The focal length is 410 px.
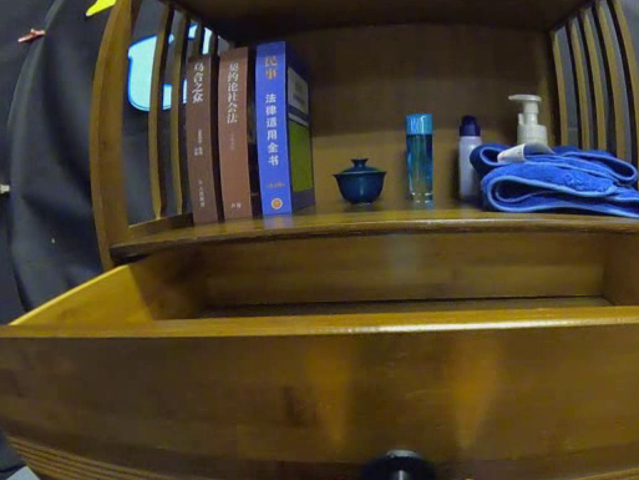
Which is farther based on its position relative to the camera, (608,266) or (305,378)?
(608,266)

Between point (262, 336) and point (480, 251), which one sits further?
point (480, 251)

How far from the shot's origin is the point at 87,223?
1.10 m

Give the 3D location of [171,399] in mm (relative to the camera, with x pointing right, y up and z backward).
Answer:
(-62, -68, -144)

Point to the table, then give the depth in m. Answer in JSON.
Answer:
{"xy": [396, 226], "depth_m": 0.299}

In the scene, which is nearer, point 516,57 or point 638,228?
point 638,228

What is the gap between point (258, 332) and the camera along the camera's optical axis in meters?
0.13

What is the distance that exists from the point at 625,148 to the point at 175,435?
518 millimetres

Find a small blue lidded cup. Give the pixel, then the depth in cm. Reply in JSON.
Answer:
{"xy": [359, 182], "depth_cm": 54.0}

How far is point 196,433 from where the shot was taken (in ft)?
0.47

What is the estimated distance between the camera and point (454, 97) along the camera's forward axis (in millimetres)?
600

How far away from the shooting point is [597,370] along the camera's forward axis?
109 mm

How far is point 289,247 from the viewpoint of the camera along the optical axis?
1.416 feet

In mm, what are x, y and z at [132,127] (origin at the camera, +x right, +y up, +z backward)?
(-523, 377, -1009)

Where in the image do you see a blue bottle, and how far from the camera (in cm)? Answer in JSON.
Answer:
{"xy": [419, 157], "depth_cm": 53.5}

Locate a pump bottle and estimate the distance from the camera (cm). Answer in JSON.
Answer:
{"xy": [528, 121], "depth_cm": 50.6}

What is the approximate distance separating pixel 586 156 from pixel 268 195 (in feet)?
1.20

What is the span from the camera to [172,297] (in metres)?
0.40

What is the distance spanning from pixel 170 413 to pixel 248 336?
0.06 m

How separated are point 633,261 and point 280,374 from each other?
34.9cm

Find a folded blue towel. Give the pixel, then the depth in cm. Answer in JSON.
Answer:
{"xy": [564, 182], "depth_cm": 31.4}

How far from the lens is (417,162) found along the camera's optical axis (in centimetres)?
53.9
